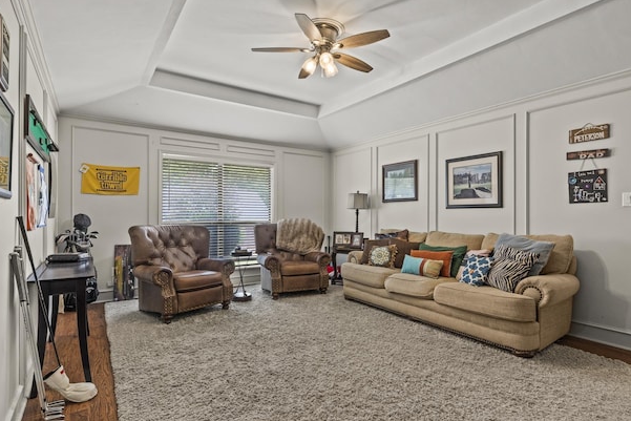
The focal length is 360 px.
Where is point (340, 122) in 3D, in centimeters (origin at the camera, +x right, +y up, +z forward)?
(40, 141, 579)

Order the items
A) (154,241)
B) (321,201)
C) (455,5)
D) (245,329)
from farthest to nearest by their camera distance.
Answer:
(321,201)
(154,241)
(245,329)
(455,5)

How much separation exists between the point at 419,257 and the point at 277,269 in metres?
1.87

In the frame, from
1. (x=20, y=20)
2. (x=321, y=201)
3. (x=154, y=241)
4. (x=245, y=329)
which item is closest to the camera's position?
(x=20, y=20)

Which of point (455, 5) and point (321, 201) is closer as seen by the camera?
point (455, 5)

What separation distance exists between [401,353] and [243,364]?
1261mm

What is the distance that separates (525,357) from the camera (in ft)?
9.32

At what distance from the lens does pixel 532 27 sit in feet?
10.0

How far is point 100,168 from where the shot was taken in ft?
16.0

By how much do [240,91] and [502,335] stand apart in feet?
13.8

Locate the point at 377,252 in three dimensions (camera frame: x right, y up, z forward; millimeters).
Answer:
(786, -533, 4576)

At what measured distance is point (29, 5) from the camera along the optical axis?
88.4 inches

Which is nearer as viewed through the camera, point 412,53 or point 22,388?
point 22,388

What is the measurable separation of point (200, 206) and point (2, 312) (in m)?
3.93

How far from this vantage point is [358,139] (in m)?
6.13

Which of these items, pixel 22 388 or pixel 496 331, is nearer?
pixel 22 388

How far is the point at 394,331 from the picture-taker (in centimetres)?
348

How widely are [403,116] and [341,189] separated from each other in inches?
80.8

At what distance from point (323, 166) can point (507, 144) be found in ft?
11.4

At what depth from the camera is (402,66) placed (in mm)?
4270

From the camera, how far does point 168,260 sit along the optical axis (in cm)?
438

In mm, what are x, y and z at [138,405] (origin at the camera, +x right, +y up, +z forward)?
(-1040, -1145, 2135)

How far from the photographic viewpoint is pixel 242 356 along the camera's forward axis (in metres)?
2.87
